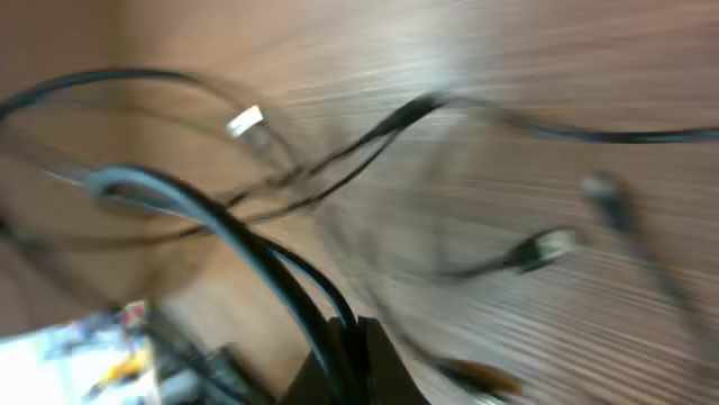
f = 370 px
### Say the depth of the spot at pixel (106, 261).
30.8 inches

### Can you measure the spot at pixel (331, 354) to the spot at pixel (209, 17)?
18.9 inches

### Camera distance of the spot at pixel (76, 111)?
28.2 inches

